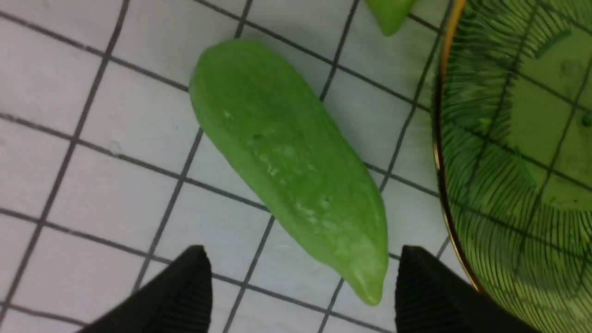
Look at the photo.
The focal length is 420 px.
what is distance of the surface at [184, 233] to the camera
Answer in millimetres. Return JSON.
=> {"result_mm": 188}
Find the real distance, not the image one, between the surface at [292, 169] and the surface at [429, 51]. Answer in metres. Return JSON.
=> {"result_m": 0.105}
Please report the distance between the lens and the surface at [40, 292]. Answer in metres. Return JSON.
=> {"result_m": 0.175}
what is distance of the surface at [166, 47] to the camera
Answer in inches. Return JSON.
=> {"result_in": 7.0}
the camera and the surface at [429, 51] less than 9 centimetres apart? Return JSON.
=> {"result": false}
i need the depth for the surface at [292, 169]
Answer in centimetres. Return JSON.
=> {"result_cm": 15.5}
